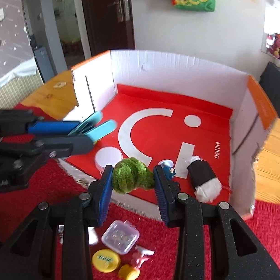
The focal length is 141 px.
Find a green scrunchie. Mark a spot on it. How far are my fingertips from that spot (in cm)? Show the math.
Where the fingertips would meet: pixel (133, 172), depth ≈ 12.9 cm
Green scrunchie: pixel (132, 178), depth ≈ 10.6 cm
Forward = object depth − fingertip depth = 10.6 − 12.9 = -2.3 cm
Right of the fingertips ≈ -0.1 cm
Down from the fingertips ≈ -0.1 cm
Total distance = √(forward² + right² + down²) = √((-2.3)² + (-0.1)² + (-0.1)²) = 2.3 cm
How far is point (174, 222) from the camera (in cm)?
6.3
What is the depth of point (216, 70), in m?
0.194
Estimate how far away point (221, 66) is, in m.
0.184
